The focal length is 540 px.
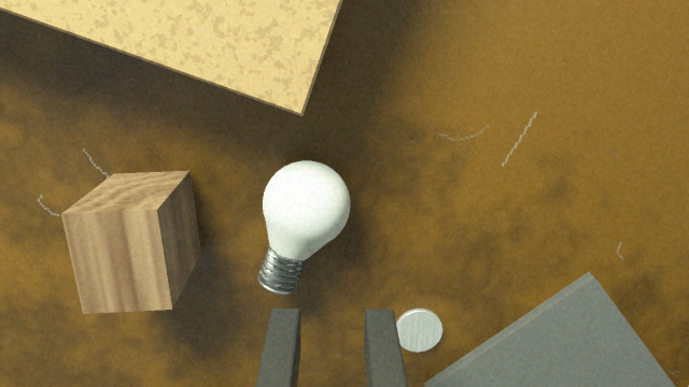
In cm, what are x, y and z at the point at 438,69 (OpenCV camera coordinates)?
(3.1, -4.1, 17.7)

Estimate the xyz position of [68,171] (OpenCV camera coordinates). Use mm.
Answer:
(-94, -8, 184)

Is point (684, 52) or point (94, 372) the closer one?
point (684, 52)

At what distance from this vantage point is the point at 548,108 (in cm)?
18.3

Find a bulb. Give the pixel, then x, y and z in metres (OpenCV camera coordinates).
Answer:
(299,220), at (-0.013, 0.008, 0.162)

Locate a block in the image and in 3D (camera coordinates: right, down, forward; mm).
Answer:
[134,242], at (-59, 14, 151)

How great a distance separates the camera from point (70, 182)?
0.607 feet

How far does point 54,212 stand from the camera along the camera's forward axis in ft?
0.618

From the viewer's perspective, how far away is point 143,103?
177 mm

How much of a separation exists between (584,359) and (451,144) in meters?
0.102

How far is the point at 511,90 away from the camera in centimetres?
18.0

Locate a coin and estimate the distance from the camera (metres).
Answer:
[419, 330], 0.207 metres

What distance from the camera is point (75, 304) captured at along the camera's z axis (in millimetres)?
200

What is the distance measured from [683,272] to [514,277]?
65 millimetres

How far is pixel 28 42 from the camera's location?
0.170 m

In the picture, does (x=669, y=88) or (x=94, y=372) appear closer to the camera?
(x=669, y=88)

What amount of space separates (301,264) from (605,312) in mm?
117

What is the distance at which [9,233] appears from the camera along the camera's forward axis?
0.624ft

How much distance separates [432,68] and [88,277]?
123 millimetres

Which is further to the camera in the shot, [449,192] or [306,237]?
[449,192]
